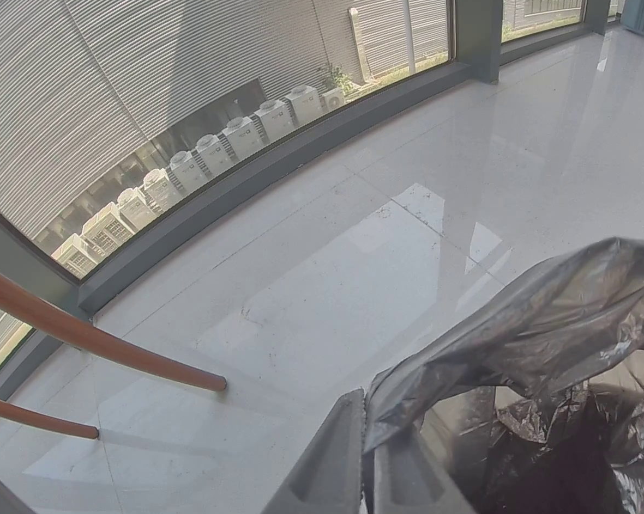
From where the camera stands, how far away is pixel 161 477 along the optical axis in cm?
38.4

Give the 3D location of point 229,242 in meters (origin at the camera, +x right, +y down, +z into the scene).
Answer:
(-0.216, -0.034, 0.655)

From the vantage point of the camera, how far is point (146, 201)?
2.187 feet

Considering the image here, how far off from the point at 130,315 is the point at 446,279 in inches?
27.60

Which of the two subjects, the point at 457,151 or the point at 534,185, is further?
the point at 457,151

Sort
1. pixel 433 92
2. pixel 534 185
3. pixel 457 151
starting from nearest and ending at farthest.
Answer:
pixel 534 185 → pixel 457 151 → pixel 433 92

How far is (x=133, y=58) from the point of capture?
463mm

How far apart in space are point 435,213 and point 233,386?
496mm

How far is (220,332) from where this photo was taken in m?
0.520

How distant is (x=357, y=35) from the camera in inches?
26.13

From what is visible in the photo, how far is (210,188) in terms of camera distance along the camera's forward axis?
71.0cm

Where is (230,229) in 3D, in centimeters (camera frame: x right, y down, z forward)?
(-22.3, -6.6, 68.0)

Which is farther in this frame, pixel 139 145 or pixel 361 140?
pixel 361 140

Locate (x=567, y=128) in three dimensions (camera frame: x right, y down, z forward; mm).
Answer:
(687, -370, 577)

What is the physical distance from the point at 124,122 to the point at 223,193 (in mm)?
286

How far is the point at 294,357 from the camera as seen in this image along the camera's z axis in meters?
0.452

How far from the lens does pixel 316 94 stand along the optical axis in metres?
0.724

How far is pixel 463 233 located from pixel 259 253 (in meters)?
0.418

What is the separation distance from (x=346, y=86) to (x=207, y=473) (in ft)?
3.135

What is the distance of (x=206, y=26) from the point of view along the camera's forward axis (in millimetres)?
494

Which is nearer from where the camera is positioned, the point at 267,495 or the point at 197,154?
the point at 267,495

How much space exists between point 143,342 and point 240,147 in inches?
20.62

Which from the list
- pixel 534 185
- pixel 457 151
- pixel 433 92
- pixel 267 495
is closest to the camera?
pixel 267 495
